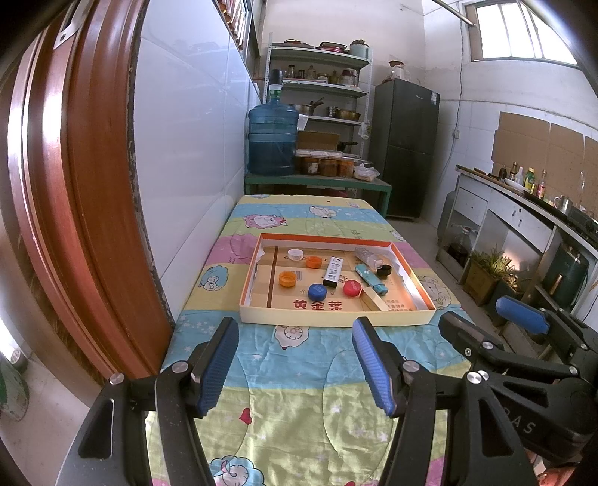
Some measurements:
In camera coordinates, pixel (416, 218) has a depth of 2.32 m.
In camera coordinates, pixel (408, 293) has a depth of 0.39 m.
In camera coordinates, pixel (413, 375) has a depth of 0.07 m.
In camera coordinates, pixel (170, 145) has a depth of 0.25 m.
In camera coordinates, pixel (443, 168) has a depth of 1.92 m.
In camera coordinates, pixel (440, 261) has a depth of 1.53 m.
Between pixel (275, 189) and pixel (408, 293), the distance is 1.64 m.
